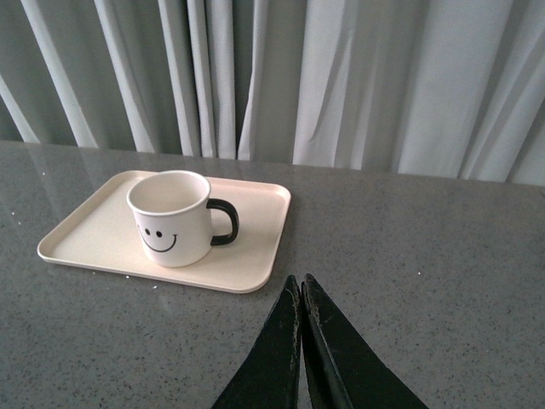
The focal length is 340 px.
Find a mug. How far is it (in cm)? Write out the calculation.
Location: (171, 204)
Endpoints: (169, 171), (200, 258)
Apparent size = √((200 − 169)² + (258 − 171)²) = 92 px
Real size ≈ 11.6 cm
Depth = focal length × real size / apparent size = 340 × 11.6 / 92 = 42.9 cm
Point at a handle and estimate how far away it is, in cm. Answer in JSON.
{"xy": [215, 204], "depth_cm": 39.2}
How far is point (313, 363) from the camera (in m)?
0.082
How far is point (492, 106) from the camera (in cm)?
50.2
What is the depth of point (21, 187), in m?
0.571
